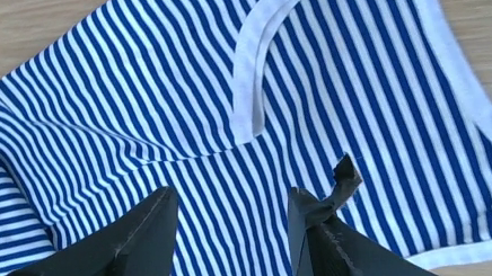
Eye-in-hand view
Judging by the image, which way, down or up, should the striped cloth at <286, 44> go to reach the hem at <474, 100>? down
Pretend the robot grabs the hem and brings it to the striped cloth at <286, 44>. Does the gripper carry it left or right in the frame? left
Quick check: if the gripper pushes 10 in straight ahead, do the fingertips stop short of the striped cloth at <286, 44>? nope
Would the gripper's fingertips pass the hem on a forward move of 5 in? yep
